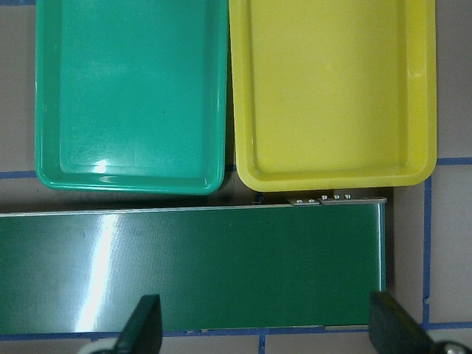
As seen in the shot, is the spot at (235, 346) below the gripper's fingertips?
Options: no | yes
yes
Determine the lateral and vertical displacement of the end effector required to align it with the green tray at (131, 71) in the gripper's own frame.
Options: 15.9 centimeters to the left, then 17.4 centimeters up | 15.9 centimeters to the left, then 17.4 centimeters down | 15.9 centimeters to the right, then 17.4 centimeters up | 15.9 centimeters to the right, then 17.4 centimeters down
15.9 centimeters to the left, then 17.4 centimeters up
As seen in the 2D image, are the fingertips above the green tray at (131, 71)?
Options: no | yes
no
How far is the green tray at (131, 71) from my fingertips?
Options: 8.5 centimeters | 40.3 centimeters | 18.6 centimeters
40.3 centimeters
